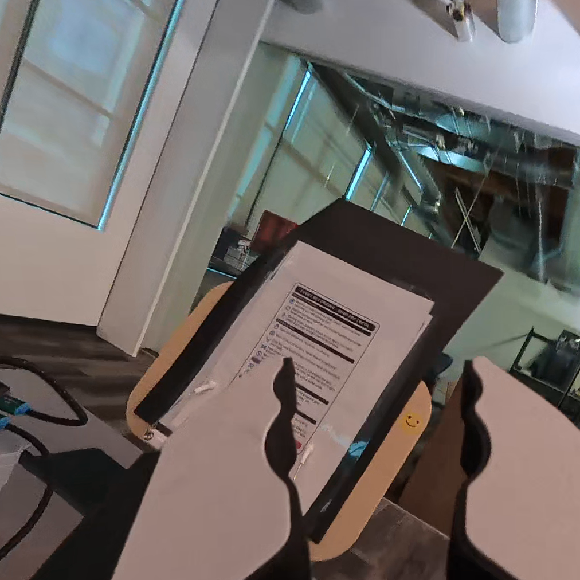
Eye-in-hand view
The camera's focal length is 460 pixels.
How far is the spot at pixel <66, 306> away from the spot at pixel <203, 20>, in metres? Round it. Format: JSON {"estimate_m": 2.16}
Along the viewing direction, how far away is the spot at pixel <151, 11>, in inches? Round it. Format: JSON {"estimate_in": 141}
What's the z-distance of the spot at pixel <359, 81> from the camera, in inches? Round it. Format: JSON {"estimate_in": 165}
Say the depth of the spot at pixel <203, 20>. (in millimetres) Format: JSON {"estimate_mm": 3758}
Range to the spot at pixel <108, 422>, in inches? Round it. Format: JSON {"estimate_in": 98}
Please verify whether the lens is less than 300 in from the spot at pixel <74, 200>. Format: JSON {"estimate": true}
